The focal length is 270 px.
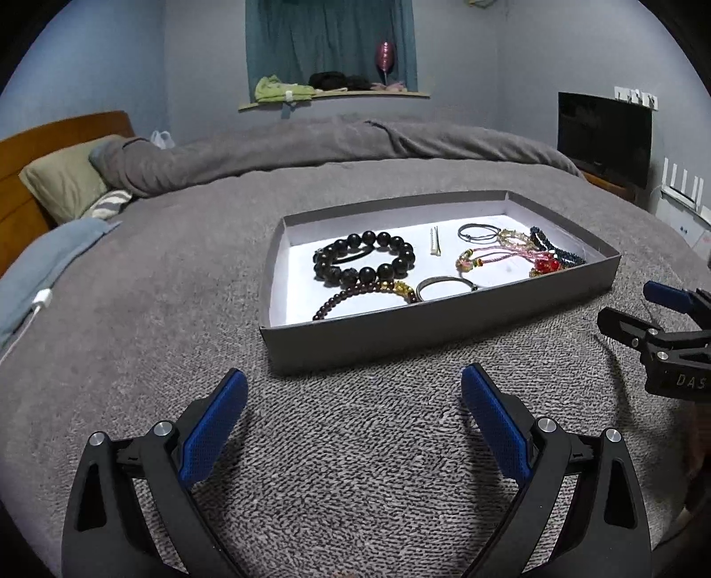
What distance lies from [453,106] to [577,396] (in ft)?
8.735

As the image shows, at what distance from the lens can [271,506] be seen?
0.082 m

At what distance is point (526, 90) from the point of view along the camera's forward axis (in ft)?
4.539

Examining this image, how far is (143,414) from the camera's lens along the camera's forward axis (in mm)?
111

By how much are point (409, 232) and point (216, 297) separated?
208 millimetres

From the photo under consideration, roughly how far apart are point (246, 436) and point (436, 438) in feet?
0.283

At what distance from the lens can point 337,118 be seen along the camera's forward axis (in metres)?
1.106

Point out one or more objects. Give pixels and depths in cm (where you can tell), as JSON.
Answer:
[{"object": "white charger cable", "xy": [41, 301]}, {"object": "hair clip", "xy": [435, 246], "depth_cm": 26.0}, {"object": "thin black ring", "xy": [479, 231]}, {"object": "big black bead bracelet", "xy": [365, 261]}, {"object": "shallow grey box", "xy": [435, 319], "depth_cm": 13.7}, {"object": "grey blanket", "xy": [178, 311], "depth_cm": 20.4}]

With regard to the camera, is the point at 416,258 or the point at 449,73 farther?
the point at 449,73

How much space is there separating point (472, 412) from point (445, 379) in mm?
32

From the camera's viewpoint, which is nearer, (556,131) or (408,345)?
(408,345)

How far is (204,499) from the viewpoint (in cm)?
8.0

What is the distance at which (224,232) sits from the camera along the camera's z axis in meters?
0.350

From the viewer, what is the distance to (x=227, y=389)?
9.5 centimetres

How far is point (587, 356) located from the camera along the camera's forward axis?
0.124m

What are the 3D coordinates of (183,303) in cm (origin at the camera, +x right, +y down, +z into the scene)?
(-15.8, 0.9, 21.6)

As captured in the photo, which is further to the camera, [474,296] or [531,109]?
[531,109]

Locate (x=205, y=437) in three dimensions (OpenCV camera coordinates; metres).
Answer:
(-0.048, 0.046, 0.070)
